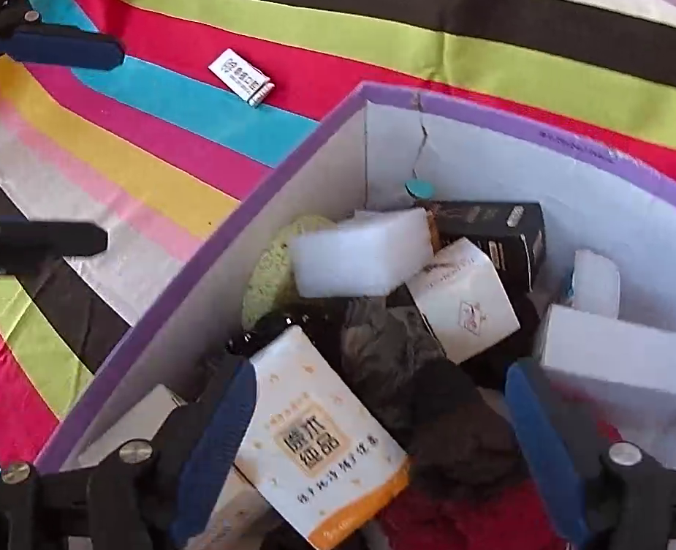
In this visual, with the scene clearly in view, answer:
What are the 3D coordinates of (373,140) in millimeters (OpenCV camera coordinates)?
(18, -71, 232)

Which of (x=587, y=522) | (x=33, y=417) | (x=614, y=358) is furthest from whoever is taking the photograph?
(x=33, y=417)

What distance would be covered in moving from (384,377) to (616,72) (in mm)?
240

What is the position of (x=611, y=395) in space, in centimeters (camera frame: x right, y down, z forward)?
(12.4, 5.8, 17.5)

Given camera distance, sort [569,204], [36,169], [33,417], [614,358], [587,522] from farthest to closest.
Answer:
[36,169] → [33,417] → [569,204] → [614,358] → [587,522]

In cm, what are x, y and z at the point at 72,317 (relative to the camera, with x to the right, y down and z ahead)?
(-19.4, 3.3, 28.6)

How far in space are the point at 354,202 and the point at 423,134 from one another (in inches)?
2.44

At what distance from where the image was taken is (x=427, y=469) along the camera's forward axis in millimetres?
150

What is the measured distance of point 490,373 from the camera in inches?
8.12

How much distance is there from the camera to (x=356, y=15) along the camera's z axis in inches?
13.00

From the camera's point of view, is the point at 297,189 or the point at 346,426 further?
the point at 297,189

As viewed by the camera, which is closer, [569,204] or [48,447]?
[48,447]

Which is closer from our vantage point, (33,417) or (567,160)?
(567,160)

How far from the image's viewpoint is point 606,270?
20.4cm

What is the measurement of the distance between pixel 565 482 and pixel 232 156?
0.351m

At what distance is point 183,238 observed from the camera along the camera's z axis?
0.317 metres

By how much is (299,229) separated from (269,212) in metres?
0.023

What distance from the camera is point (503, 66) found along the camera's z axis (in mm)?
277

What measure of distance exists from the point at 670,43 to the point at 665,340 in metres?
0.185

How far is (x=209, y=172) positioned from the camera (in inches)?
13.98

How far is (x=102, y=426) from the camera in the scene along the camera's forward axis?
0.460ft

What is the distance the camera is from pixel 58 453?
12.9 centimetres

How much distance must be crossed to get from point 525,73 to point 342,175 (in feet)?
0.516
